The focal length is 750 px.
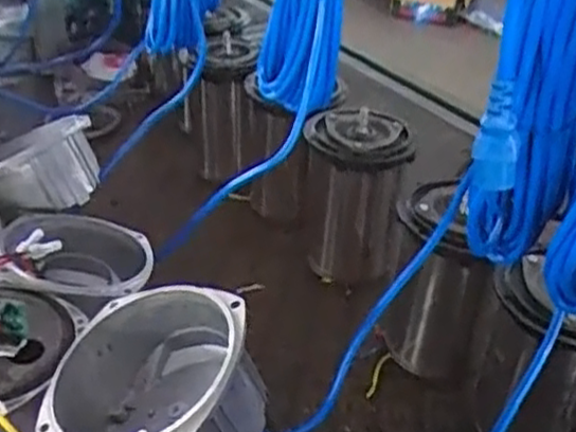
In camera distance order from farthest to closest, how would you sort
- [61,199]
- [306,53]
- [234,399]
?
[61,199] → [306,53] → [234,399]

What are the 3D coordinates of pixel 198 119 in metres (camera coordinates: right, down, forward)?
(-0.153, -0.166, 1.282)

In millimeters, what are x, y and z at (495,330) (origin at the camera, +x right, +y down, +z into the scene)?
(224, 124, 803)

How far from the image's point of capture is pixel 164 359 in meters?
0.563

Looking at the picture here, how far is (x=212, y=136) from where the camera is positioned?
1.358m

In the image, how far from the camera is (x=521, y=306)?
74.3 centimetres

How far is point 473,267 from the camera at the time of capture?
0.799 metres

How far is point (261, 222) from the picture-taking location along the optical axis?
1.194 metres

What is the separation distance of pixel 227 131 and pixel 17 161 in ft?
2.110

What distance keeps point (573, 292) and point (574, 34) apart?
0.581 feet

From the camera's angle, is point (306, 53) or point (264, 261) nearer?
point (306, 53)

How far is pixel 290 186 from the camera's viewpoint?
118.5 centimetres

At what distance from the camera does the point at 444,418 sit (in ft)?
2.904

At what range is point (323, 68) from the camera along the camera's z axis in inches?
27.50

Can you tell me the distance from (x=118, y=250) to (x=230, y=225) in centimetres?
46.9

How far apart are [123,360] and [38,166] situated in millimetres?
290

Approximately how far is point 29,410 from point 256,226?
72.8 centimetres

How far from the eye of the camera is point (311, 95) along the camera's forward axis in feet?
2.325

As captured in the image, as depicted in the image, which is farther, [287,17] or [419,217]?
[419,217]

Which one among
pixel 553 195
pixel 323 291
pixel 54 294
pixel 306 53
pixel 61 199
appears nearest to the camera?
pixel 553 195

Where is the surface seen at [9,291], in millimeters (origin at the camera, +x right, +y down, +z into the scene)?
(-231, 63, 621)

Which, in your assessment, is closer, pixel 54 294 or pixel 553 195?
pixel 553 195

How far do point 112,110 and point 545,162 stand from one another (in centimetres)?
103.6
